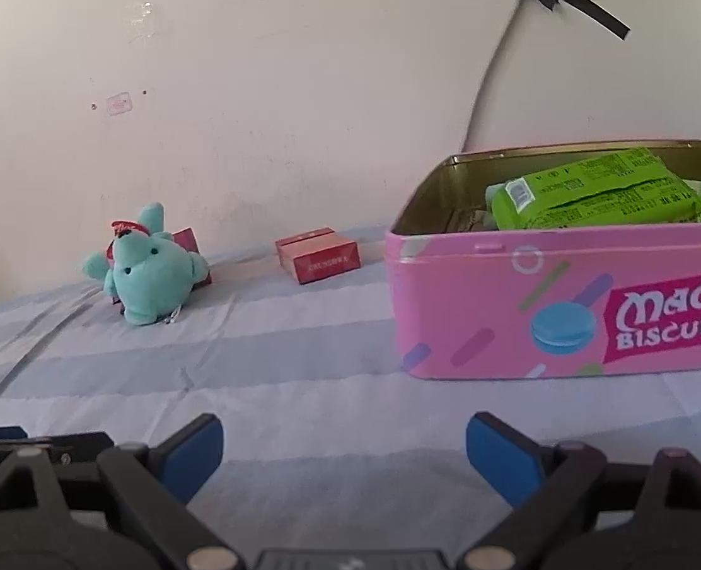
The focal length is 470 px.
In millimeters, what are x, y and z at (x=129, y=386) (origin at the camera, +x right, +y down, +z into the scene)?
(-144, 65, 277)

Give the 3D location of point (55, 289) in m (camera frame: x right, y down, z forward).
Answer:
(-0.430, 0.000, 0.590)

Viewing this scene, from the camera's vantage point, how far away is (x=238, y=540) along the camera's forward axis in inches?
5.93

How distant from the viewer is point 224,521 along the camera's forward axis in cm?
16.1

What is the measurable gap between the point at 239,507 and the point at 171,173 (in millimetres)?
455

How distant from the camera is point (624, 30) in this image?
409mm

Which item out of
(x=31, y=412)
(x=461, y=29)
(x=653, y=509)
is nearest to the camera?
(x=653, y=509)

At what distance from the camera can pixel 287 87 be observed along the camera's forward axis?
47.7 centimetres

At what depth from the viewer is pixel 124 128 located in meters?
0.505

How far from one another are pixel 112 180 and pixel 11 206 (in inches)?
7.99

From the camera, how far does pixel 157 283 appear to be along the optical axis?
14.27 inches

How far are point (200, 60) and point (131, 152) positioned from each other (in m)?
0.143

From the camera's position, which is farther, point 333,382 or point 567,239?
point 333,382

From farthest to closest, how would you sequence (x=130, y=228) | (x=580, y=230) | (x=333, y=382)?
(x=130, y=228)
(x=333, y=382)
(x=580, y=230)

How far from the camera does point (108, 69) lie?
0.476m

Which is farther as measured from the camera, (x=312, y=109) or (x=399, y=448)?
(x=312, y=109)

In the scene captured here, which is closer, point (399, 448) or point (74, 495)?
point (74, 495)

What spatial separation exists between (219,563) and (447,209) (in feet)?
1.306

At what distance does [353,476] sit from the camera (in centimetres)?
17.2

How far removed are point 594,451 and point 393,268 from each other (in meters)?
0.134

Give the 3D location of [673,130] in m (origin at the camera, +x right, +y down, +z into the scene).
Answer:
(0.386, -0.191, 0.445)

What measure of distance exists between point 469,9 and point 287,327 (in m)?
0.381

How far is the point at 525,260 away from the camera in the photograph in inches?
7.12
